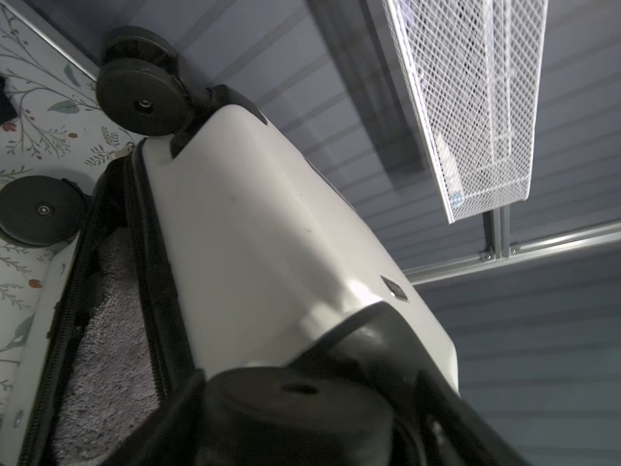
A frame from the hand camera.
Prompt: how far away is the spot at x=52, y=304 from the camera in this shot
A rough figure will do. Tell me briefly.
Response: Along the camera's viewing axis, the spot at x=52, y=304 is 23 cm out.

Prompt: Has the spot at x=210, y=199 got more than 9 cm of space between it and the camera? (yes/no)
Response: Yes

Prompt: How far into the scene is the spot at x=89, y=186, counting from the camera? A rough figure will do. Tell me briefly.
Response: The z-distance from the camera to the spot at x=89, y=186 is 31 cm.

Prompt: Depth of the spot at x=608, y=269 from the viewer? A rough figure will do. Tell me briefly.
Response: The distance from the camera to the spot at x=608, y=269 is 60 cm.

